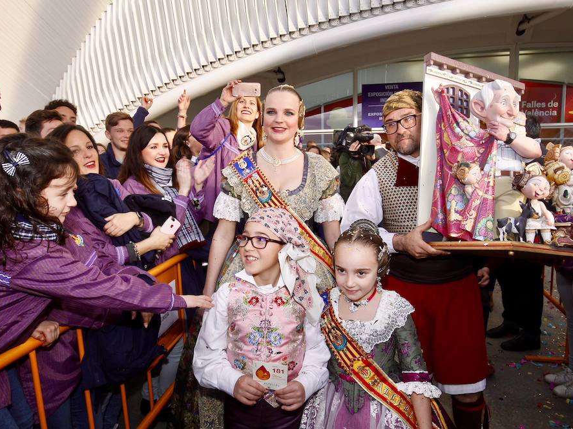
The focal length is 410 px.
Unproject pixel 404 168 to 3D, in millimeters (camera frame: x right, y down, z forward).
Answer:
(561, -221, 1955)

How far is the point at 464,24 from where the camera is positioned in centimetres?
744

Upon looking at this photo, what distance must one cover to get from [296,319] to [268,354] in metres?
0.17

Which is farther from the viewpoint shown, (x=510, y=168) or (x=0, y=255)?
(x=510, y=168)

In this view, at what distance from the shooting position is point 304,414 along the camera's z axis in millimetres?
1665

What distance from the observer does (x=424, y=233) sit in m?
1.86

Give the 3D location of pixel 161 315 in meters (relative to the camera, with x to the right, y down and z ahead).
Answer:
(-0.67, 0.54, 2.21)

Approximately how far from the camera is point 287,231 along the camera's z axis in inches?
62.6

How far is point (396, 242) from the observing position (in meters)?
1.90

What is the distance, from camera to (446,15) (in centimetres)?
541

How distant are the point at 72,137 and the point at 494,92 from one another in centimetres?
216

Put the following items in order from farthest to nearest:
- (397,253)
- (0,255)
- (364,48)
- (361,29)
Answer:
1. (364,48)
2. (361,29)
3. (397,253)
4. (0,255)

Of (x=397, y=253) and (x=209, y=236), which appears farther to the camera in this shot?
(x=209, y=236)

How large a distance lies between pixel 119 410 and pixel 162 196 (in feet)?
4.05

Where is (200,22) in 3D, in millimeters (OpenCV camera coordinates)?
(-1329, -2970, 6392)

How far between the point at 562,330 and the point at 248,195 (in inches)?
141

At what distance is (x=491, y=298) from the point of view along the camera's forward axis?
13.4 ft

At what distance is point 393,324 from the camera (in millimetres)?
1591

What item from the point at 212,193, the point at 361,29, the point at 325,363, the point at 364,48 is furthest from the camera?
the point at 364,48

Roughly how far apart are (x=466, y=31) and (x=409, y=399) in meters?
7.68

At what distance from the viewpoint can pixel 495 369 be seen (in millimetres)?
3220

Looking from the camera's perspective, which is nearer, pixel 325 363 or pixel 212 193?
pixel 325 363

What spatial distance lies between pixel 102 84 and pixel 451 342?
719cm
